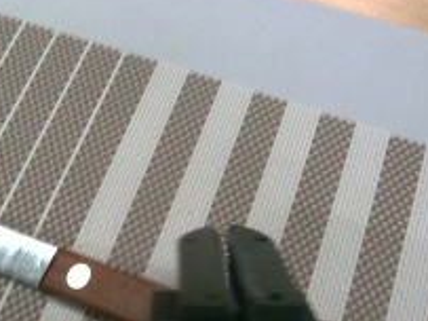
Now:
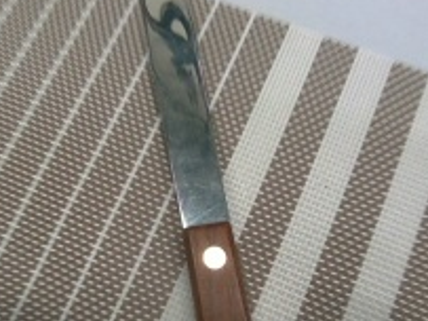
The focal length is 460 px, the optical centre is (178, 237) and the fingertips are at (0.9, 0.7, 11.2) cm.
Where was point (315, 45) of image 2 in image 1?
[181, 78]
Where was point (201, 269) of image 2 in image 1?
[70, 290]
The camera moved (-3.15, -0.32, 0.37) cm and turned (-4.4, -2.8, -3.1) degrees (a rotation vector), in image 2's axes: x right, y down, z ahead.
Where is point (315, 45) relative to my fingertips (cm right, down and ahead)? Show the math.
Same point in image 1: (181, 78)
Lens distortion: small
Without the rotation = (181, 78) rotated by (4.4, 2.8, 3.1) degrees = (214, 38)
Shift in x = 214 − 315 = -101 px
Pixels from centre = 214 − 178 = 36 px
Depth = (focal length × move right − pixels from centre × move ahead) / shift = (460 × (-3.15) − 36 × 0.37) / (-101) = (-1449 − 13.32) / (-101) = -1462.32 / (-101) = 14.5 cm
Right of the camera = (x − centre x) × depth / focal length = (315 − 178) × 14.5 / 460 = 4.3 cm
Down from the camera = (y − centre y) × depth / focal length = (45 − 237) × 14.5 / 460 = -6.1 cm
From the fingertips = (right, down, depth) − fingertips = (4.3, -6.1, 14.5) − (0.9, 0.7, 11.2) = (3.4, -6.8, 3.3) cm
Between the fingers? no
